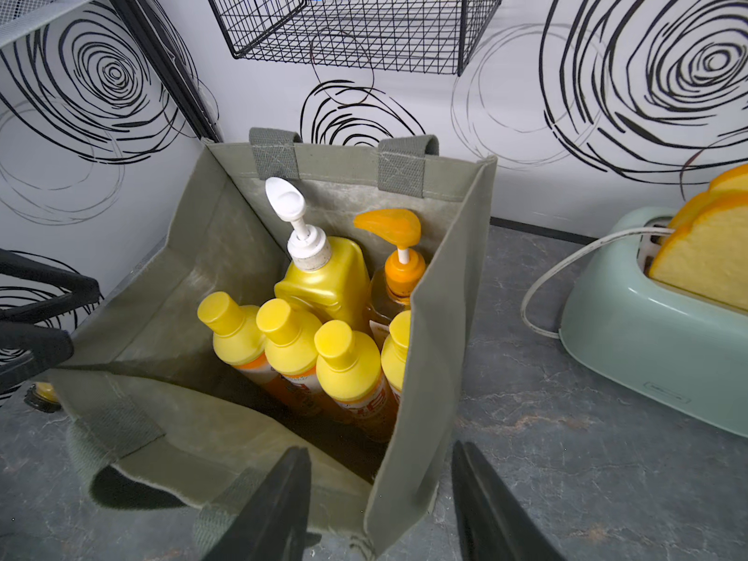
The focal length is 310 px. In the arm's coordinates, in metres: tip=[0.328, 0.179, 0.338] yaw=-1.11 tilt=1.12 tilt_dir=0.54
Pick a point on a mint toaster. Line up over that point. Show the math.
Mint toaster: at (693, 340)
Where the gripper would land: (426, 515)
Error right in the picture: about 0.252 m
Error up in the picture: about 0.115 m
Picture right, in the arm's axes = (cos(yaw), sin(yaw)) = (cos(-1.11), sin(-1.11)) = (0.445, -0.896)
Picture up, in the arm's axes = (-sin(yaw), cos(yaw)) = (0.896, 0.445)
Move = error right * picture right + error up * picture up = 0.252 * (0.445, -0.896) + 0.115 * (0.896, 0.445) = (0.215, -0.175) m
New position = tip + move = (0.328, 0.179) + (0.215, -0.175) = (0.543, 0.004) m
Distance to move = sqrt(0.215^2 + (-0.175)^2) = 0.277 m
Lined up already (within 0.02 m)? 0.277 >= 0.02, so no
